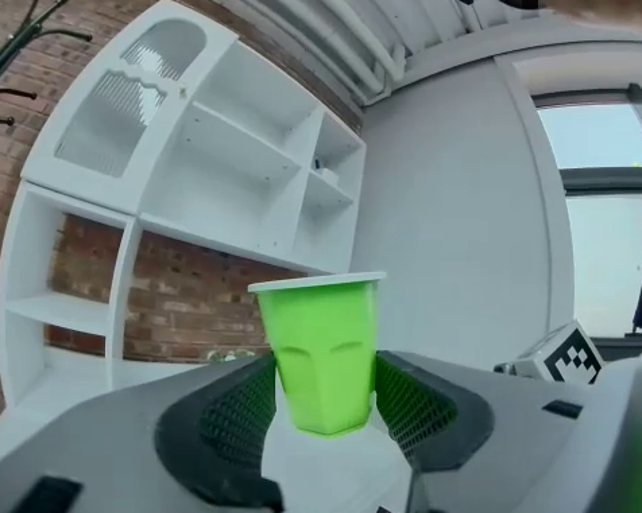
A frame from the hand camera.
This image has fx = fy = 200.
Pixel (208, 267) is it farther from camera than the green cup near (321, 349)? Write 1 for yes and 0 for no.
1
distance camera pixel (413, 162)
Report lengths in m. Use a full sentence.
Measured from the camera, pixel (413, 162) is 1.062 meters away.
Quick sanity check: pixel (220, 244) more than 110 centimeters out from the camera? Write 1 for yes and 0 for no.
0
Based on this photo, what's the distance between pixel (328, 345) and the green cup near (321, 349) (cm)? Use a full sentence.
The distance of pixel (328, 345) from the green cup near (321, 349) is about 0.4 centimeters.
